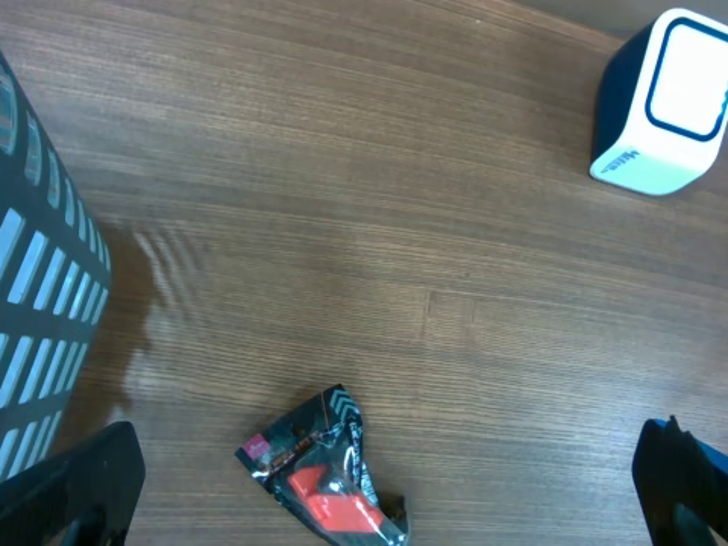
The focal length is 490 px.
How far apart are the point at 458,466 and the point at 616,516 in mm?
138

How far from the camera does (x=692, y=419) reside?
0.399 meters

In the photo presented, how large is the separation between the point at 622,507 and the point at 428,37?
415 mm

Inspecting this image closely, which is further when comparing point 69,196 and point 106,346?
point 106,346

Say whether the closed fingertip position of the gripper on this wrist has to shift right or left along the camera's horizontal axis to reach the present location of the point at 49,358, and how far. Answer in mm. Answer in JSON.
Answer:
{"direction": "left", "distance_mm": 140}

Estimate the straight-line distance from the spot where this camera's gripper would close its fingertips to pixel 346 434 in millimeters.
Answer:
237

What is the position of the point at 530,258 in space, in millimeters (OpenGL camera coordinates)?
(136, 12, -396)

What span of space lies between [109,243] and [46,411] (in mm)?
129

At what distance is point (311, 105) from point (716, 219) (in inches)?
15.27

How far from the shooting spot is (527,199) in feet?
1.330

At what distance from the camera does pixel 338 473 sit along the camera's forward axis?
0.310 m

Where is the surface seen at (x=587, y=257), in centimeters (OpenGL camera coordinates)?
(19.0, 1.4, -40.7)

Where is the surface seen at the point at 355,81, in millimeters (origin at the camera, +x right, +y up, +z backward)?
(-6, 153, -394)

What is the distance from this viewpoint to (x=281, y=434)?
31.7 centimetres

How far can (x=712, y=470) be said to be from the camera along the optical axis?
7.0 centimetres

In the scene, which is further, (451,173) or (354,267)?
(451,173)

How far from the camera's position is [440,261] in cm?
37.9

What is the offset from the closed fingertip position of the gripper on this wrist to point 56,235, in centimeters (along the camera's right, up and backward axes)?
(-11.6, 4.7, -8.9)

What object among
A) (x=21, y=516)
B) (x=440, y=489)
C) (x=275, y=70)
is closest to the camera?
(x=21, y=516)

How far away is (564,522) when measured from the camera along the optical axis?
1.181 ft

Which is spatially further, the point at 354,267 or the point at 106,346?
the point at 354,267

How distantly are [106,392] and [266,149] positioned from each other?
196 millimetres

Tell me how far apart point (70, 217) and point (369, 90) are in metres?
0.262

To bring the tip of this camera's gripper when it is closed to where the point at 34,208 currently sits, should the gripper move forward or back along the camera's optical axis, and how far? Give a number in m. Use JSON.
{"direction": "forward", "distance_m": 0.064}

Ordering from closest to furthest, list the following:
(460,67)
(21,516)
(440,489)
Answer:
1. (21,516)
2. (440,489)
3. (460,67)

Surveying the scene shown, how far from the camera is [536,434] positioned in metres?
0.368

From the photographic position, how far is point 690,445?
7.7 centimetres
